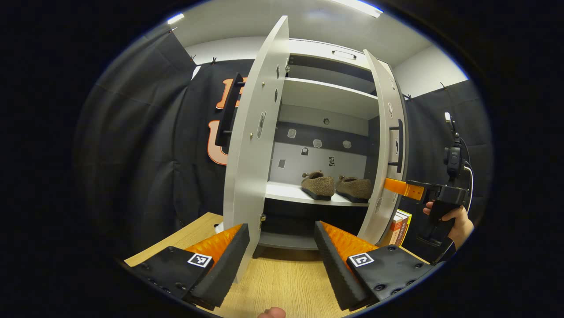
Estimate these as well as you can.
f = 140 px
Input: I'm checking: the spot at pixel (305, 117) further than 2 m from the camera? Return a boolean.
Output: false
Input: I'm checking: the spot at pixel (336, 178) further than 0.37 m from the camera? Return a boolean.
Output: true
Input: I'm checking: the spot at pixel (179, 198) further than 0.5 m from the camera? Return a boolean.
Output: true
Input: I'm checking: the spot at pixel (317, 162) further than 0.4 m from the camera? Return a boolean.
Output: true
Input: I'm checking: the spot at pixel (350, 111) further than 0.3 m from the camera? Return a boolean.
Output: true
